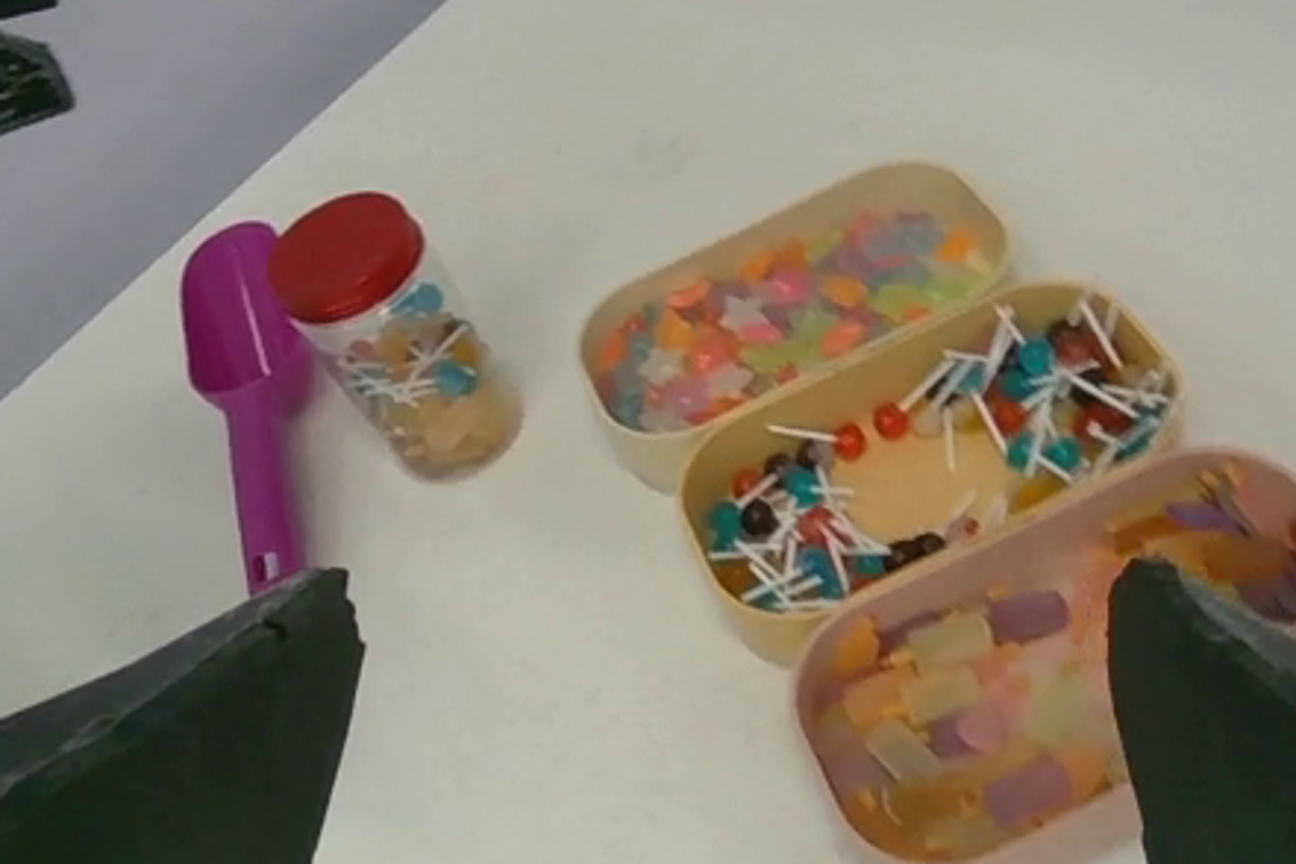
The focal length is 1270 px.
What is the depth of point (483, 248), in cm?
68.4
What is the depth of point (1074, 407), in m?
0.494
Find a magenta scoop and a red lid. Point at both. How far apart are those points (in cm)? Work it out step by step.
Magenta scoop: at (248, 354), depth ≈ 63.6 cm
Red lid: at (351, 248), depth ≈ 50.3 cm
Gap across the image ≈ 9.8 cm
Depth gap = 63.6 − 50.3 = 13.3 cm
Distance = √(gap across the image² + depth gap²) = √(9.8² + 13.3²) = 16.5 cm
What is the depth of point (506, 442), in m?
0.584
